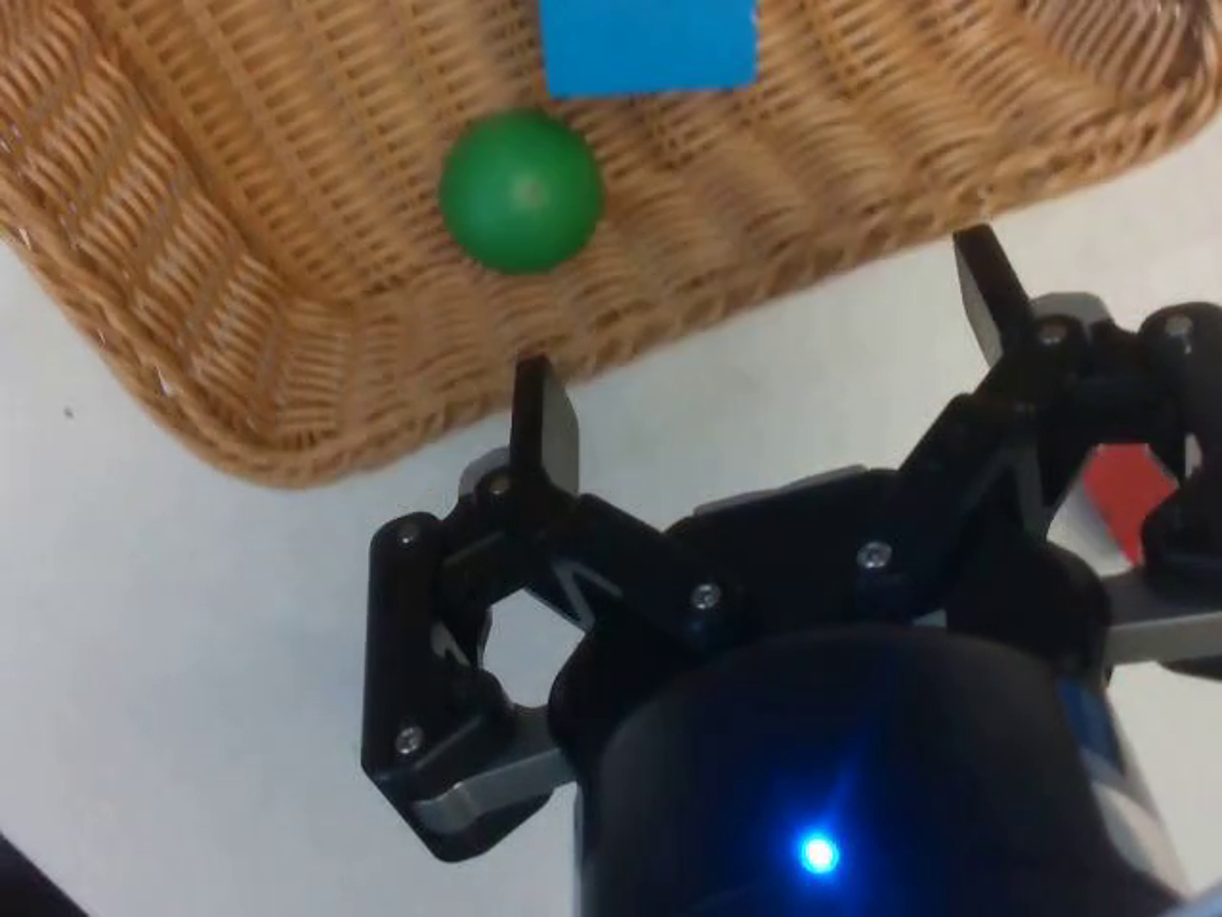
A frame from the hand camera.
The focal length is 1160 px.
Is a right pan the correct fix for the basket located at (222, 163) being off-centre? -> no
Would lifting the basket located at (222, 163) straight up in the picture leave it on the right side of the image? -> no
